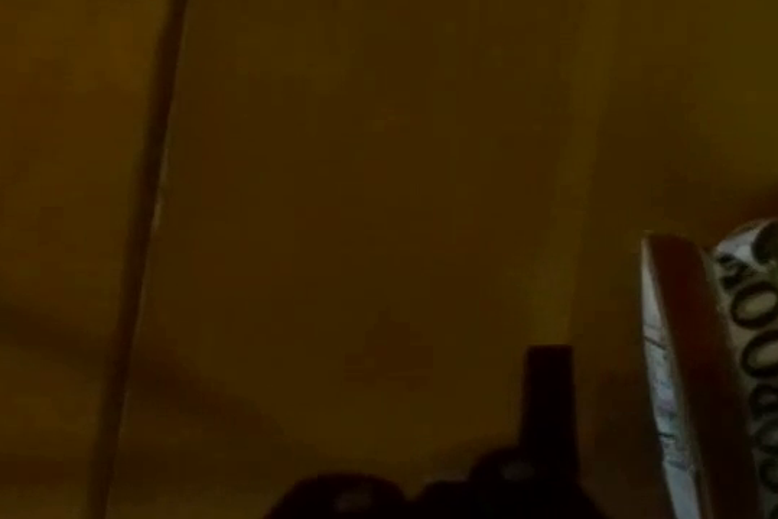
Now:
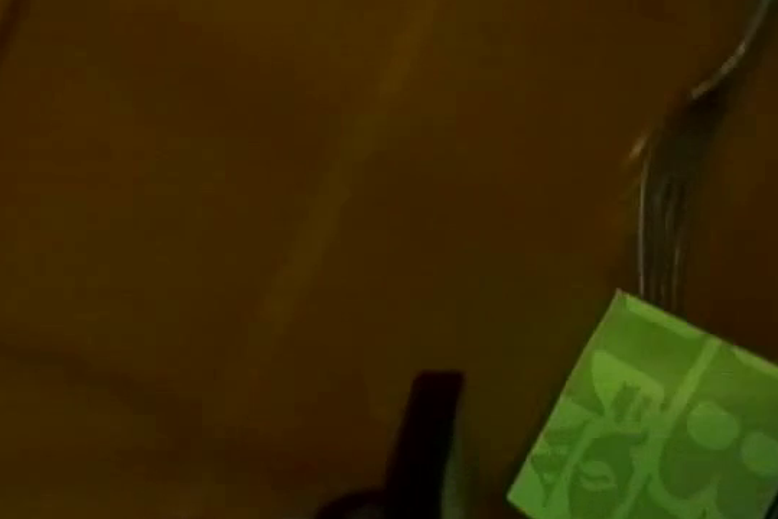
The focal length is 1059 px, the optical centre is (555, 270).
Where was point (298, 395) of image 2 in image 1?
[654, 85]
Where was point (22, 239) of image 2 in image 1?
out of view
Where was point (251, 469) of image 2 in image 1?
[627, 187]
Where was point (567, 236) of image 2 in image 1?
out of view
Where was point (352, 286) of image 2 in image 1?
out of view
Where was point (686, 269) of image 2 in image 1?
out of view
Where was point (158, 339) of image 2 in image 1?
[488, 23]
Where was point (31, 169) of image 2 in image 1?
out of view
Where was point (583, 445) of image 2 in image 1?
out of view
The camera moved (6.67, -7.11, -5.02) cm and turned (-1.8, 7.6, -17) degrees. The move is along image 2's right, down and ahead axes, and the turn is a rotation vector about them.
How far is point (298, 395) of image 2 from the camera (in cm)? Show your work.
In image 1: (654, 85)
Lens distortion: small
Without the rotation = (654, 85) rotated by (1.8, -7.6, 17) degrees = (570, 69)
Disparity in y = 69 - 395 = -326 px
Pixels from centre = 69 - 270 = -201 px
Depth = (focal length * move down - pixels from centre * move ahead) / disparity = (1059 * (-7.11) - (-201) * (-5.02)) / (-326) = (-7529.49 - 1009.02) / (-326) = -8538.51 / (-326) = 26.2 cm
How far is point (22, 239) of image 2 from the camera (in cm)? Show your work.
In image 1: out of view, so can't triangulate
Depth by eye: about 21.5 cm
